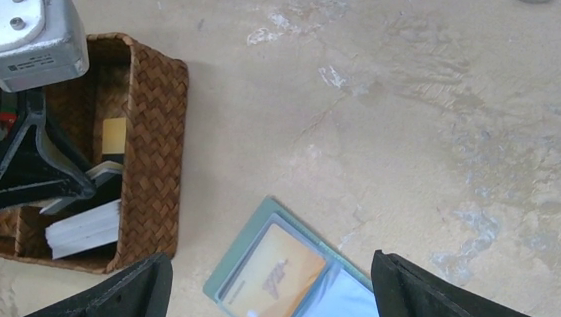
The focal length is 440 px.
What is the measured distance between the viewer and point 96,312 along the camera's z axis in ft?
0.288

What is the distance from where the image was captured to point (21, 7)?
0.199 meters

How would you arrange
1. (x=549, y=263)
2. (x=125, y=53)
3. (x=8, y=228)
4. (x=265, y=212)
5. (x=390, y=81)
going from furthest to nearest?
(x=8, y=228), (x=125, y=53), (x=265, y=212), (x=390, y=81), (x=549, y=263)

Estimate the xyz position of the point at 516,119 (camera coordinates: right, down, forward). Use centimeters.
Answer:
(16.9, -2.8, 31.0)

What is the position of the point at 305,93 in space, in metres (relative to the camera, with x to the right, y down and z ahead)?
(0.021, -0.055, 0.367)

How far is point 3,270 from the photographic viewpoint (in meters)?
0.476

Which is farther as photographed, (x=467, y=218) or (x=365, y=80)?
(x=365, y=80)

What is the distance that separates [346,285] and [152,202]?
171 millimetres

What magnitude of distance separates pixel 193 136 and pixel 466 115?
0.232m

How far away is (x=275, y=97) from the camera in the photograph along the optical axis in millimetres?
376

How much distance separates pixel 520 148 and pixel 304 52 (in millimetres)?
183

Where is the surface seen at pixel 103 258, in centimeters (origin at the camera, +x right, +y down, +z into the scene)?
(-15.2, 8.6, 36.9)

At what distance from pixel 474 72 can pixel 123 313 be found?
0.303 meters

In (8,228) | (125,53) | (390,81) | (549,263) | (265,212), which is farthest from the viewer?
(8,228)

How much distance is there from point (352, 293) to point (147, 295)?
0.802 ft

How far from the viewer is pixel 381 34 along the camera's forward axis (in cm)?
34.9

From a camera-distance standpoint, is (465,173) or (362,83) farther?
(362,83)

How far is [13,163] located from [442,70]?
306 mm

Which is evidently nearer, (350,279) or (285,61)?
(350,279)

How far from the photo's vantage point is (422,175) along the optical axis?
33.0cm

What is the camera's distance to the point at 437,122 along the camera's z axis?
12.96 inches

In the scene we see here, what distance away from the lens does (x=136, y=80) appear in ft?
1.098

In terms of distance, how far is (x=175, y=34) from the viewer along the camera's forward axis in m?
0.416
